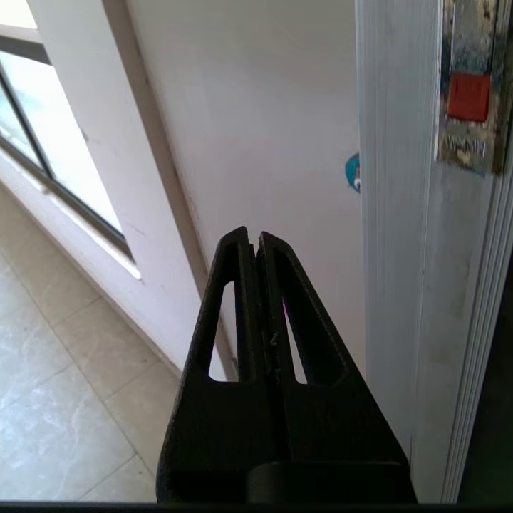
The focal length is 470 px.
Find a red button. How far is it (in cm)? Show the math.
Location: (470, 95)
Edge pixels: (466, 120), (471, 74)
Size in pixels = sqrt((471 - 466)^2 + (120 - 74)^2) = 46 px
Real size: about 1.5 cm
Distance from the camera = focal length * real size / size in pixels = 470 * 1.5 / 46 = 15.3 cm
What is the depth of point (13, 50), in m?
1.553
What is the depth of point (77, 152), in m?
1.687
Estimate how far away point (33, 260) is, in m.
2.759
